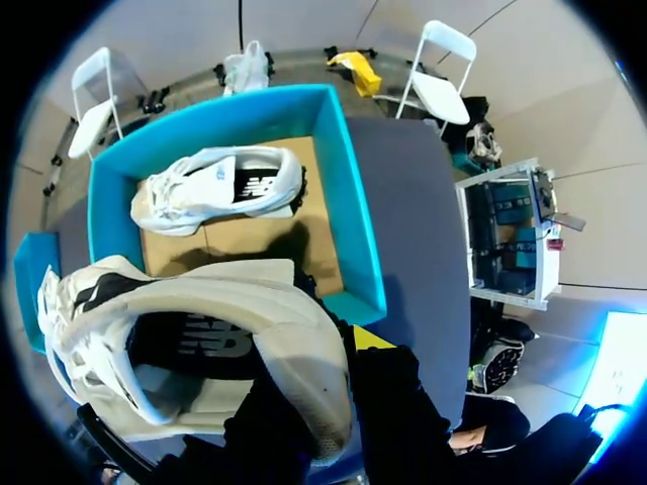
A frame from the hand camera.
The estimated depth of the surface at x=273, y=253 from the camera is 13 inches.
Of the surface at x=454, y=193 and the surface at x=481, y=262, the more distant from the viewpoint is the surface at x=481, y=262.
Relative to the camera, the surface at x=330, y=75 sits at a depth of 46 inches.
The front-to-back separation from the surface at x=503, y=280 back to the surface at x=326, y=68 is 6 inches.
